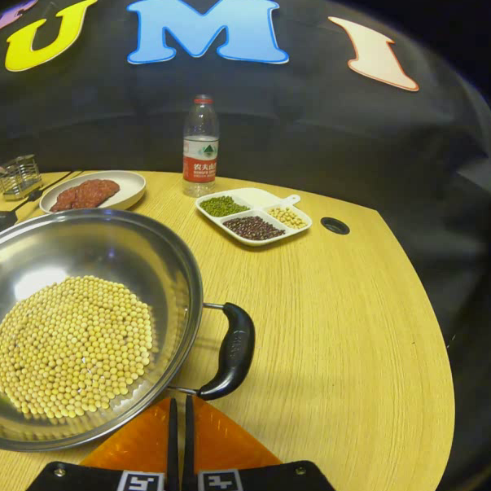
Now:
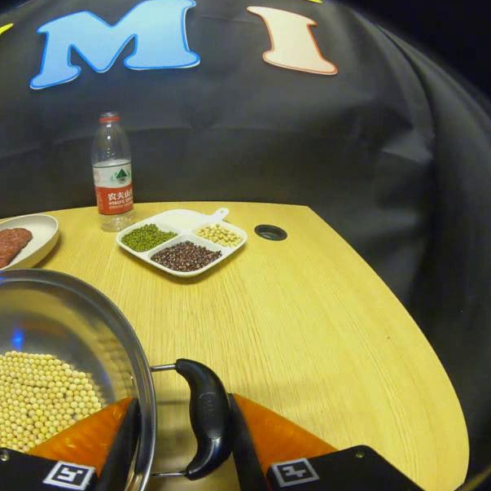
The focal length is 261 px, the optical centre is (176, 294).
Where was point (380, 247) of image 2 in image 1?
[439, 266]
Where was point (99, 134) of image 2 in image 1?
[192, 112]
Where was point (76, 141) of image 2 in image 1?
[169, 114]
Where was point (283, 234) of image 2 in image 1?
[346, 230]
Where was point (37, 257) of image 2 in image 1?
[121, 208]
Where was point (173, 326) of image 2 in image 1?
[229, 281]
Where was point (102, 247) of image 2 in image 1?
[181, 207]
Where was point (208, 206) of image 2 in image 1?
[282, 191]
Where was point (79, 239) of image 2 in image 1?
[161, 198]
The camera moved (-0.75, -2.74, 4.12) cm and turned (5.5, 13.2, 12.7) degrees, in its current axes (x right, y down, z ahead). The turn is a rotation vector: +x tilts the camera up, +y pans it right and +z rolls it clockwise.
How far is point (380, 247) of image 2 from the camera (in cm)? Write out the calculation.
Same point in image 1: (439, 266)
Lens distortion: too large to triangulate
Depth by eye ≈ 48.7 cm
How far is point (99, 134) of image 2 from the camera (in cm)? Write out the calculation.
Same point in image 1: (192, 112)
Lens distortion: too large to triangulate
Depth by eye ≈ 30.6 cm
